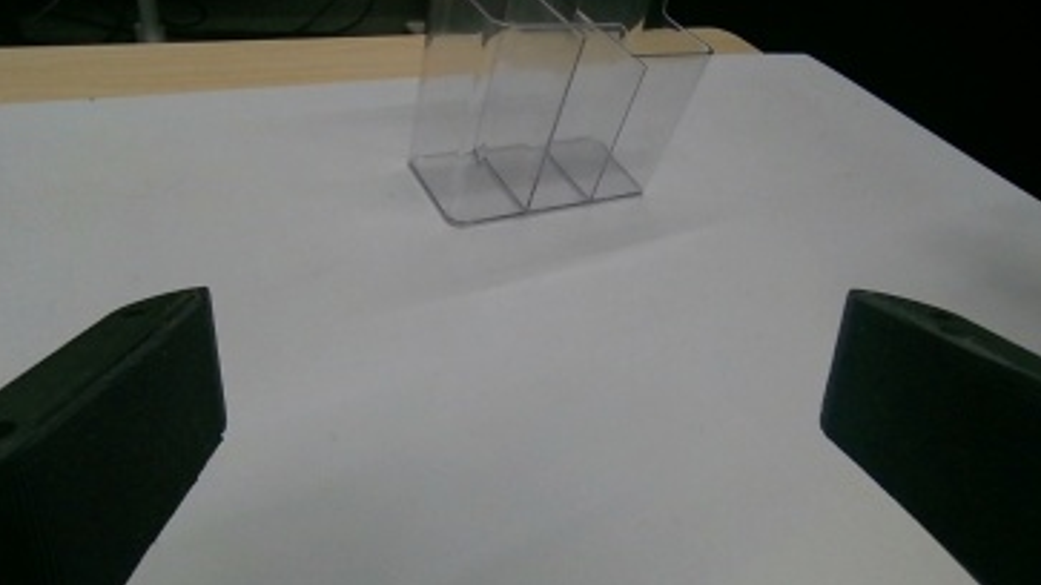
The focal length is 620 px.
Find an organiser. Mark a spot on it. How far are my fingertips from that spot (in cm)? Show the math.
Where the fingertips would meet: at (538, 340), depth ≈ 11.2 cm
Organiser: at (549, 96), depth ≈ 27.4 cm
Forward = object depth − fingertip depth = 27.4 − 11.2 = 16.2 cm
Right of the fingertips ≈ 2.0 cm
Down from the fingertips ≈ -9.8 cm
Straight-line distance = √(forward² + right² + down²) = √(16.2² + 2.0² + (-9.8)²) = 19.0 cm
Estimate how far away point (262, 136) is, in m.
0.324
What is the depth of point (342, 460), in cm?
20.9
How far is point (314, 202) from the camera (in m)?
0.297
